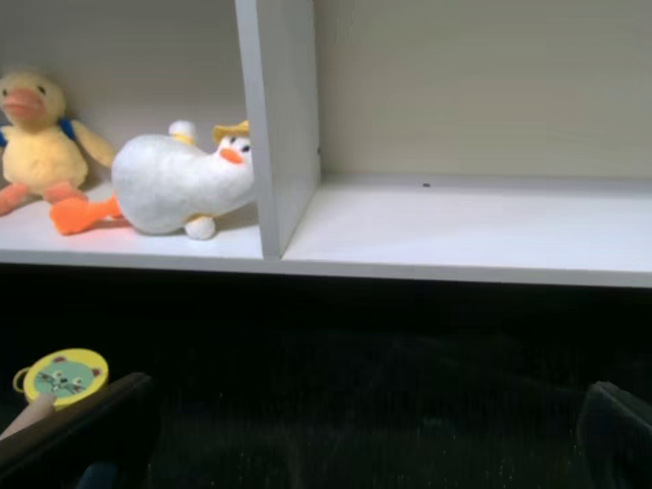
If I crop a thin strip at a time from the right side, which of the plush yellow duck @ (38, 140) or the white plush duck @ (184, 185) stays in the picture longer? The plush yellow duck
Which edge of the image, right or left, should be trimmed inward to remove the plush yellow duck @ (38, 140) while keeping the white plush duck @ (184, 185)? Left
